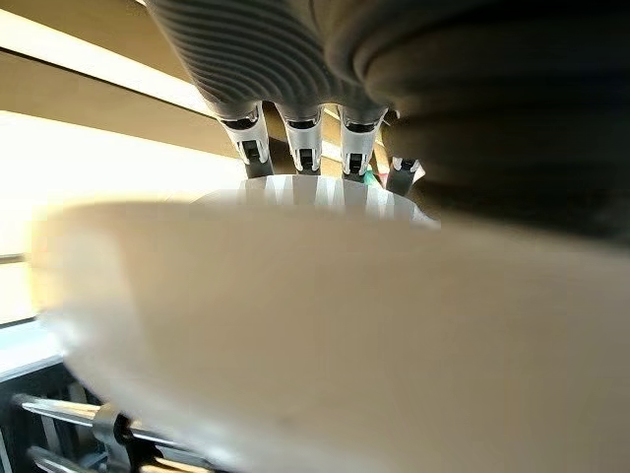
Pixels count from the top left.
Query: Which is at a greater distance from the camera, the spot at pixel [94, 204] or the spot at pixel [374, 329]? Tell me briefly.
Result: Farther: the spot at pixel [94, 204]
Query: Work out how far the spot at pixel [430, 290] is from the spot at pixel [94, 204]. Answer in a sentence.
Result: I get 0.140m.
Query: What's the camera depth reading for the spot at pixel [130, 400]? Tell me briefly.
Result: Around 0.117m.
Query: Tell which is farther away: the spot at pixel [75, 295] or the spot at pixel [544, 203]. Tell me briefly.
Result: Probably the spot at pixel [75, 295].
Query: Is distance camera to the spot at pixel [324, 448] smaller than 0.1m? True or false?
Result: True.
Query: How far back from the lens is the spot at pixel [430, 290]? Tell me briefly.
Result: About 0.073m from the camera.
